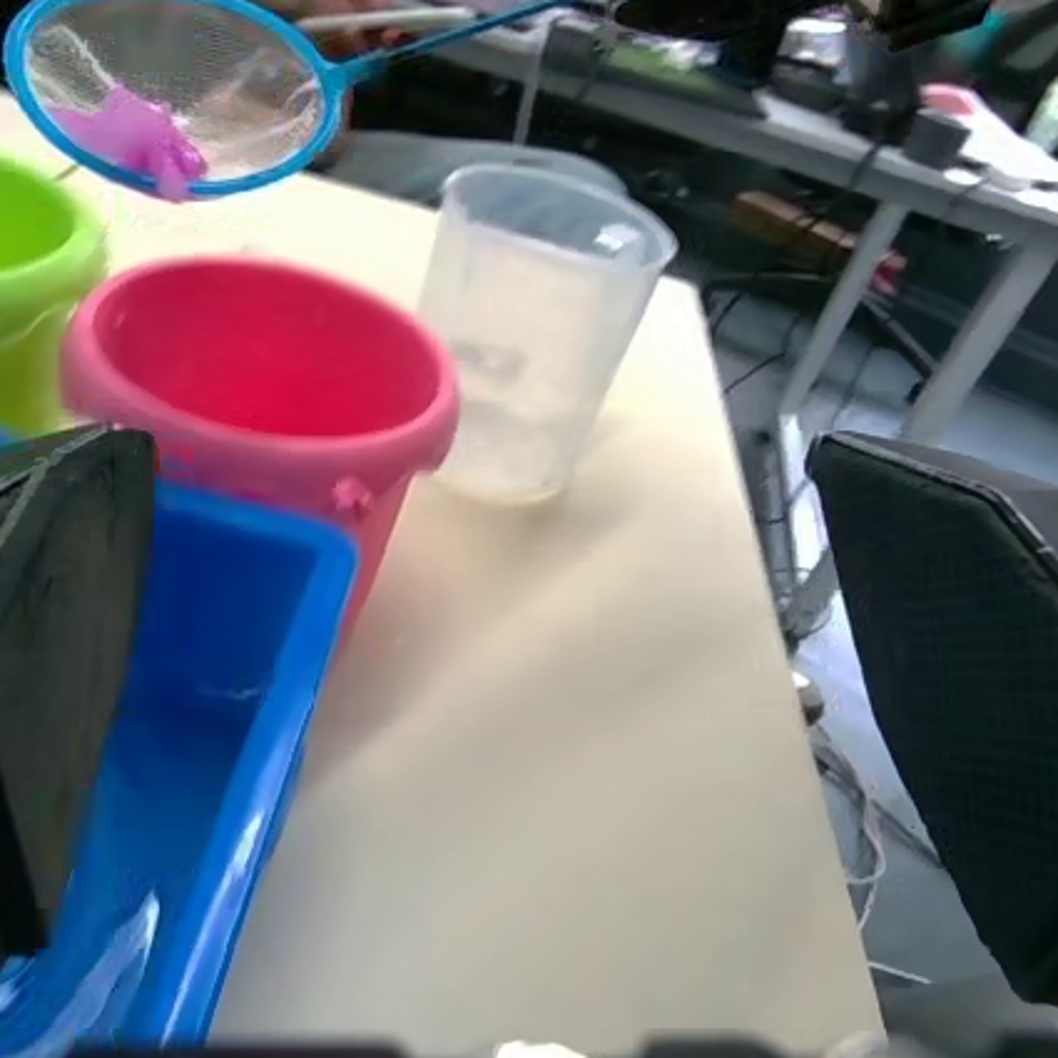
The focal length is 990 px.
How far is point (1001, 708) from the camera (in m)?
0.069
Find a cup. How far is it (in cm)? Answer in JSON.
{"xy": [551, 260], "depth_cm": 37.3}
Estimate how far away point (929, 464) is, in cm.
8.1
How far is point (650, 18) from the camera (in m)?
0.264
